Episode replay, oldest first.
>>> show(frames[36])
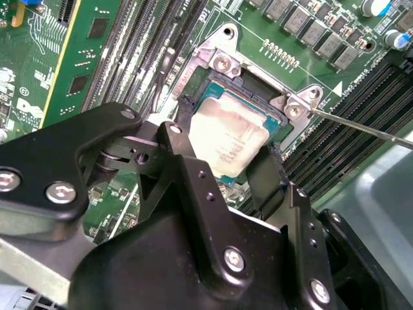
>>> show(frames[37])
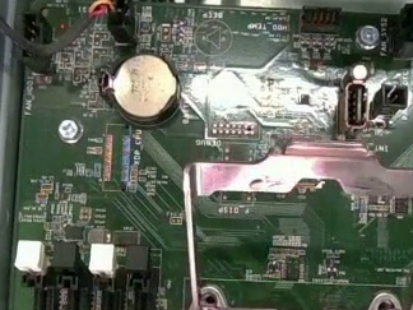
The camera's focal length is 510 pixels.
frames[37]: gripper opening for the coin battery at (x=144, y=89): 1 inch
